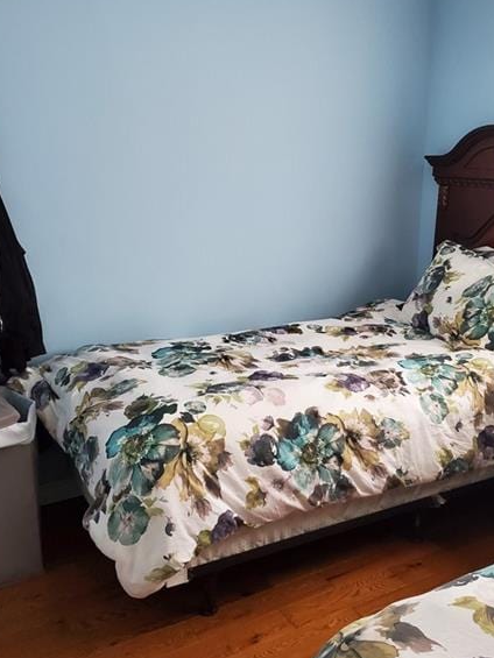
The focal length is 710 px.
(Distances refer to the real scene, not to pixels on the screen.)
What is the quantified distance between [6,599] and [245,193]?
1.76 m

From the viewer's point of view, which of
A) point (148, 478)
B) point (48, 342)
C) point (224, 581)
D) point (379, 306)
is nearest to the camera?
point (148, 478)

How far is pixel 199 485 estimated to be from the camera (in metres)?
1.91

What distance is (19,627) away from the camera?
2033 millimetres

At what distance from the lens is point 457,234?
3.24 meters

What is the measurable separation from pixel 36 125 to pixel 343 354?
1.35 metres

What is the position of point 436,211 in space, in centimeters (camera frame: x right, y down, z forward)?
(91, -57, 339)

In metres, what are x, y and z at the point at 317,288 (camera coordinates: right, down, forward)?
(0.33, -0.19, 3.29)

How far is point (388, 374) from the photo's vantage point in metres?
2.32

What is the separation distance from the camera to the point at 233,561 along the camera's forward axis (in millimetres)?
2070

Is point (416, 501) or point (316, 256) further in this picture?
point (316, 256)

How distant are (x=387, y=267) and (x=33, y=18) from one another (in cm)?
189

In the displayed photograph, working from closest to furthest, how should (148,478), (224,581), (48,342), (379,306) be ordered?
(148,478) < (224,581) < (48,342) < (379,306)

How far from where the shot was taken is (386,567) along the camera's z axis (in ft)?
7.60

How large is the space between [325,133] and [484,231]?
82cm

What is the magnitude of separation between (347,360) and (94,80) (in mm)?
1352

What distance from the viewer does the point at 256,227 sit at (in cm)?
305

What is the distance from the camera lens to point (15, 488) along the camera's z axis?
2174 mm

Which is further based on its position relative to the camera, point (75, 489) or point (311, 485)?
point (75, 489)

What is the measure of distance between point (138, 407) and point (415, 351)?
43.0 inches

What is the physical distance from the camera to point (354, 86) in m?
3.17

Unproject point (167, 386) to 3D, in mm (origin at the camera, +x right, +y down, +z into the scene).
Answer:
(-243, 174, 2174)

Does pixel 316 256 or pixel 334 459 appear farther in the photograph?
pixel 316 256
